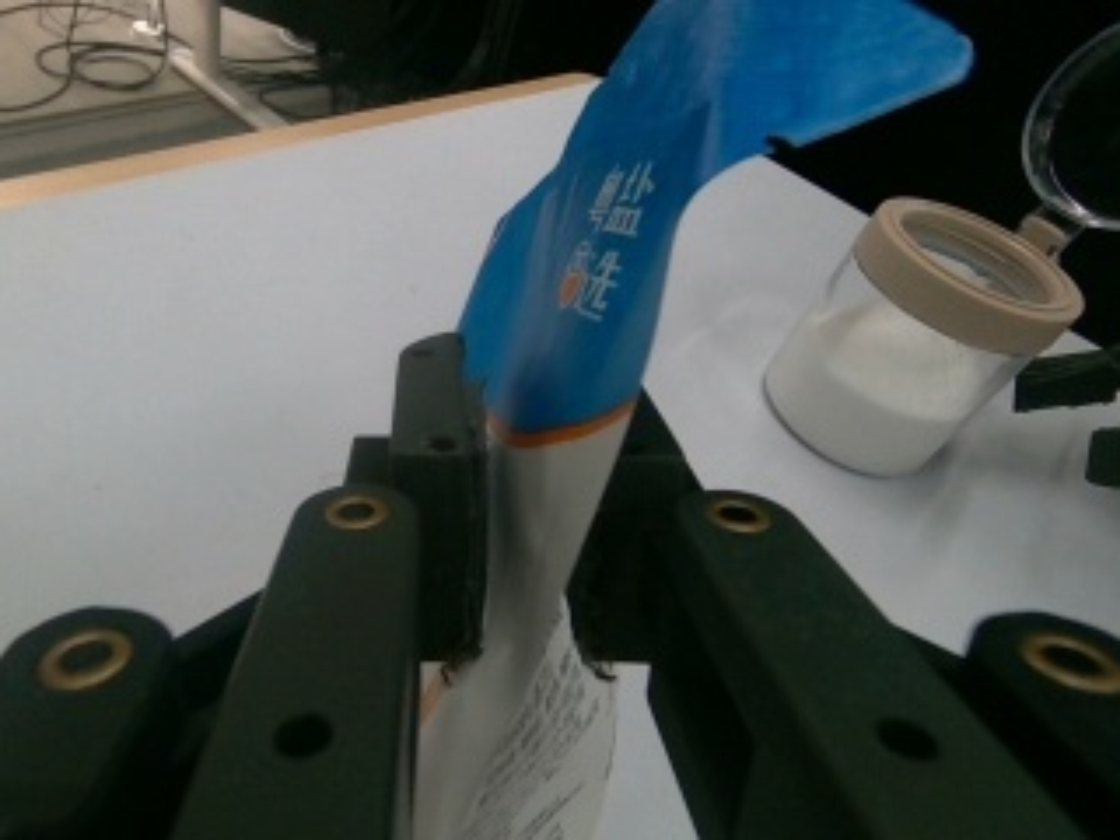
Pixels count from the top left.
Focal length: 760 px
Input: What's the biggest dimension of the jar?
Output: approximately 11.7 cm
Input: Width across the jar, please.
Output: approximately 7.6 cm
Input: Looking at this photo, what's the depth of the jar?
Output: approximately 27.2 cm
